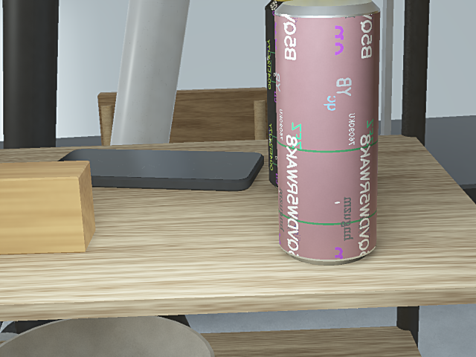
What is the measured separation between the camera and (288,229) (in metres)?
0.44

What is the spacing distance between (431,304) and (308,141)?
100mm

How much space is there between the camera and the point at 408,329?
2.411ft

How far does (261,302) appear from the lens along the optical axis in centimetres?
40.5

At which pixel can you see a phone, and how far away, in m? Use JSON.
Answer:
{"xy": [170, 169], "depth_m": 0.588}

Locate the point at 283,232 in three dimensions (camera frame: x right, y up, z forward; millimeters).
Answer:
(24, -29, 443)

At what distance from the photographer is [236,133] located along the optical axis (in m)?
2.08

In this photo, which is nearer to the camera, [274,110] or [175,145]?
[274,110]

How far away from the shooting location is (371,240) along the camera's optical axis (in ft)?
1.44

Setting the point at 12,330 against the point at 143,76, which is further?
the point at 12,330

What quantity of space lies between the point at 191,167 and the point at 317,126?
195 mm

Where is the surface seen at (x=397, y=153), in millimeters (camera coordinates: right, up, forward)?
(123, 19, 638)

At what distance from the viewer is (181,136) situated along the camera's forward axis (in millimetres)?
2078

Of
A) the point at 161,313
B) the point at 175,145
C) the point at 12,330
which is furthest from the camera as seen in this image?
the point at 12,330

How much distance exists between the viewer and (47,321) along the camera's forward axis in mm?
1060

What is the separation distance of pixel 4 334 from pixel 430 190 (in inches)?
21.63

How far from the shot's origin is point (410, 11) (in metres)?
0.66

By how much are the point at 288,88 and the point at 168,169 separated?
0.635 ft
